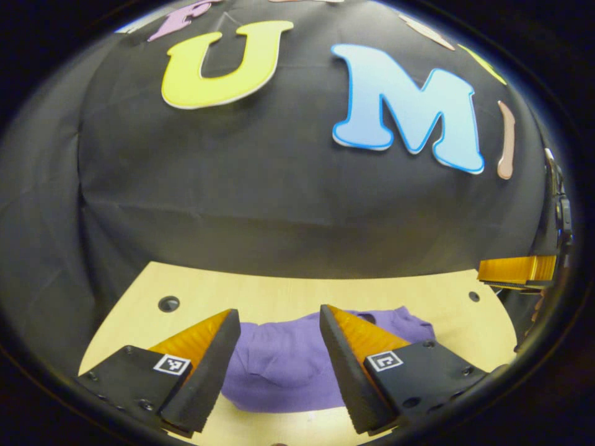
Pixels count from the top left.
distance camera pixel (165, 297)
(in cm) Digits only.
38.4
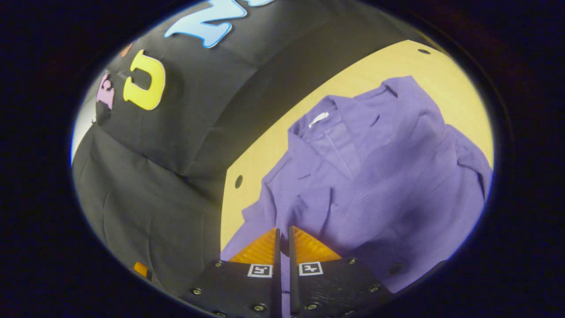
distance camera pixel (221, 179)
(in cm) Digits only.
78.0
